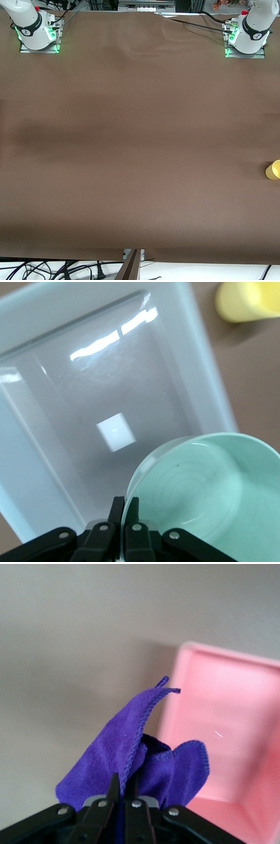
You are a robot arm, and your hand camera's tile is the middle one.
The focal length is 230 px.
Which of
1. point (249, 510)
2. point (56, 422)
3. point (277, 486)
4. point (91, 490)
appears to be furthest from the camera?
point (91, 490)

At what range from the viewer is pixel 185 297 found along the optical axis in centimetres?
28.0

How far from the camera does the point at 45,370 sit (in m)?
0.29

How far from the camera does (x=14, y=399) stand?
29.2 cm

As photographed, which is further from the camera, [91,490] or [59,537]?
[91,490]

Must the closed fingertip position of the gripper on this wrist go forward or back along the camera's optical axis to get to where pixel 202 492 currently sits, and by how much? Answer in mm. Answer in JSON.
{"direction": "forward", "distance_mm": 22}

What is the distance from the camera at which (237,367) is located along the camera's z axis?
30.6 centimetres

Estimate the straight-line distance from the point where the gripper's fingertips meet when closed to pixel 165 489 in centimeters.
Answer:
3.6

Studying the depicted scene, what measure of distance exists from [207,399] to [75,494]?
234 millimetres

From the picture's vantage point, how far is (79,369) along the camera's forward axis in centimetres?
29.0

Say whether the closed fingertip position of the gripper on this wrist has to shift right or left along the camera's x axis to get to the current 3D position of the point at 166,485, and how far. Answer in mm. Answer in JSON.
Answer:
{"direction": "right", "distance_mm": 31}

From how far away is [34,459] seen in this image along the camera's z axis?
0.30 metres

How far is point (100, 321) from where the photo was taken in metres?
0.28

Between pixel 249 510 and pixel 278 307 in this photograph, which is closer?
pixel 249 510

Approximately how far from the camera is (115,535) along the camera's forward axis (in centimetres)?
11.9

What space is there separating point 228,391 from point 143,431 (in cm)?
13.1

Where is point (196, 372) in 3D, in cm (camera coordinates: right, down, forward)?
(7.5, -6.6, 30.1)

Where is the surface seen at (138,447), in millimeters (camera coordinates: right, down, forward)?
(-2, 37, 322)

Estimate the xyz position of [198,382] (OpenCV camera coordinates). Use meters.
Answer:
(0.079, -0.054, 0.305)

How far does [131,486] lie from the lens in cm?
15.6

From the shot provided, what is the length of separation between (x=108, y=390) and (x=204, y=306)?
16.1 cm

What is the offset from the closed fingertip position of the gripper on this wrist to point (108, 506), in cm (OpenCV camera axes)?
(-3.8, 6.4, 17.7)

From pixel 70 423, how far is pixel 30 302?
15.7cm

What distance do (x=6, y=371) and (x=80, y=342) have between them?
10.0 centimetres

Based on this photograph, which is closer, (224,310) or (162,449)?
(162,449)

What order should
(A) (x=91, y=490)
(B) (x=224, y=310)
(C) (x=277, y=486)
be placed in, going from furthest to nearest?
(A) (x=91, y=490) → (B) (x=224, y=310) → (C) (x=277, y=486)

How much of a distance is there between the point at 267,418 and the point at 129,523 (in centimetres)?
28.5
